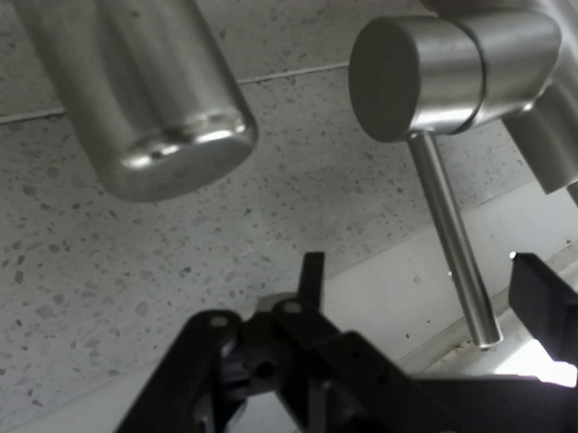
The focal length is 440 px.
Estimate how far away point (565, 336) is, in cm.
12.5
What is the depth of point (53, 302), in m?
0.147
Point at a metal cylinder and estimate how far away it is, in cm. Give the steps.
Position in the image: (161, 116)
Opposite edges: (67, 113), (214, 41)
Size in pixels = √((214 − 67)² + (113 − 41)²) = 164 px
True size ≈ 4.0 cm
Distance from the camera = focal length × true size / size in pixels = 440 × 4.0 / 164 = 10.7 cm
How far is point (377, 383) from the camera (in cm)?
8.2
